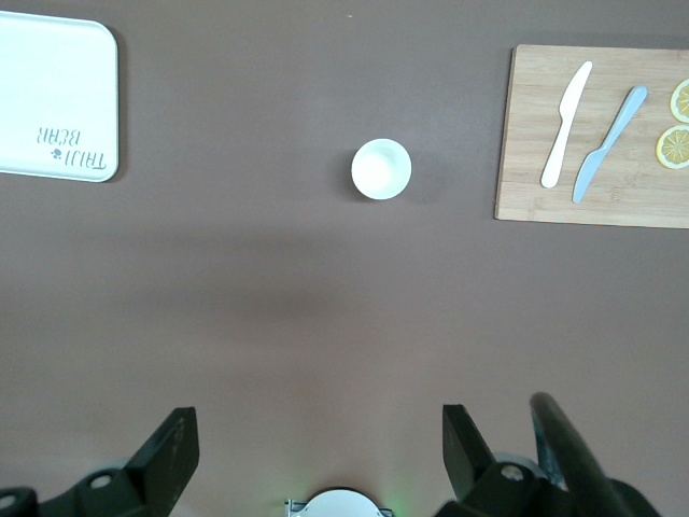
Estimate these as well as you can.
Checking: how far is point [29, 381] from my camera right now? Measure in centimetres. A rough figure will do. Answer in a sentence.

The distance between the lens and point [29, 381] is 69 centimetres.

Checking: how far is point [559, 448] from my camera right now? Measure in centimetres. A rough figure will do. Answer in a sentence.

The distance between the lens and point [559, 448] is 11 centimetres.

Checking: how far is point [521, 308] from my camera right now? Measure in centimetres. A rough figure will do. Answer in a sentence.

The distance between the lens and point [521, 308] is 64 centimetres.

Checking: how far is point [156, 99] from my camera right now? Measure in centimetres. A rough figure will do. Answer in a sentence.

The distance between the lens and point [156, 99] is 60 centimetres.

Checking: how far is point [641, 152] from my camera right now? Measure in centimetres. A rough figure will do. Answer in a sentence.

The distance between the lens and point [641, 152] is 58 centimetres.

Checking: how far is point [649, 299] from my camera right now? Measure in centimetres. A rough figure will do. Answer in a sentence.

The distance between the lens and point [649, 299] is 63 centimetres.

